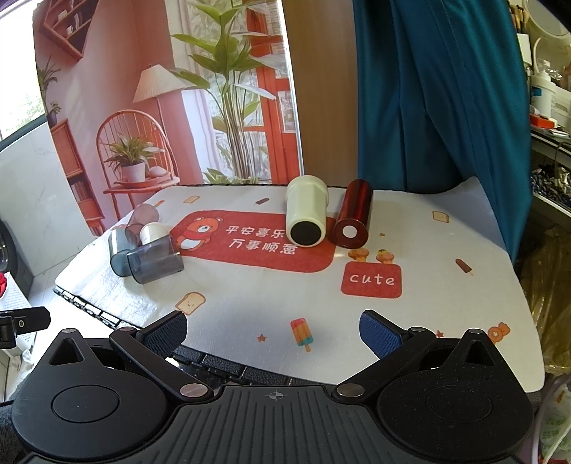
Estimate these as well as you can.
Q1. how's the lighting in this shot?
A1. bright and fairly even

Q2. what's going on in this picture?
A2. a black gripper is facing a table with a pale printed cover and several cup-like containers on it, with a curtain and a backdrop of a pink room with plants behind.

Q3. Can you tell how far the cream plastic cup at pixel 306,217 is from the camera (centimetres)? Reply in plain English.
A3. 44.3 cm, roughly.

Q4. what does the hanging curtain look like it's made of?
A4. it looks like it's made of fabric.

